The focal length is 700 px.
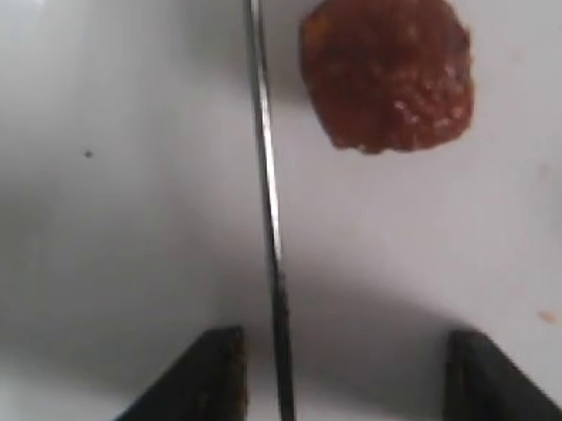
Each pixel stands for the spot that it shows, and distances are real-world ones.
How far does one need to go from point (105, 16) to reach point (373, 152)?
0.045 meters

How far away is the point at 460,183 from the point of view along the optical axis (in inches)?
4.29

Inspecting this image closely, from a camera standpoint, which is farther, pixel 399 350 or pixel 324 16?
pixel 399 350

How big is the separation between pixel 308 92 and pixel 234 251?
0.033 meters

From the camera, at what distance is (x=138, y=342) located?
0.410 ft

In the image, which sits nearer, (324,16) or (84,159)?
(324,16)

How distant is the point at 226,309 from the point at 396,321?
1.15 inches

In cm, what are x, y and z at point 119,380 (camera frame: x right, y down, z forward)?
(-2.8, 3.0, 12.8)

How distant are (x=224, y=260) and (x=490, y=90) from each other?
5.1 cm

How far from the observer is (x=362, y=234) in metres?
0.114

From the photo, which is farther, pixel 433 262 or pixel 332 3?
pixel 433 262

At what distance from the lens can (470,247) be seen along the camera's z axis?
0.112 metres

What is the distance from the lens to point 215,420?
96mm

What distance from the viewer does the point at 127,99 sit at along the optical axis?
11.1 cm

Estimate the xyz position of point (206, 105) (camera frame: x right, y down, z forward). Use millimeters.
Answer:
(-12, -16, 110)

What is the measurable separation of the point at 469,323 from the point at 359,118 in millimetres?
45

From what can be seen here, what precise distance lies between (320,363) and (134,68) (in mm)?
58

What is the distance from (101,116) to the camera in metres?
0.113

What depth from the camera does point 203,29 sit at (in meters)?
0.106

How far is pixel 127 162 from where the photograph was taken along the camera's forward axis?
0.376 ft

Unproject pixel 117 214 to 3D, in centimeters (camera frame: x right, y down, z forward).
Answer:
(-2.7, 0.1, 11.8)
